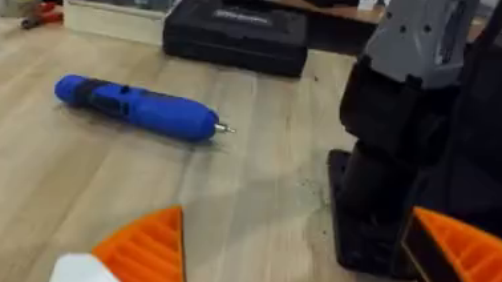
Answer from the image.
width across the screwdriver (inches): 1.8
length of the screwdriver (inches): 8.6
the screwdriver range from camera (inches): 22.1
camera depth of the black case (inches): 30.9
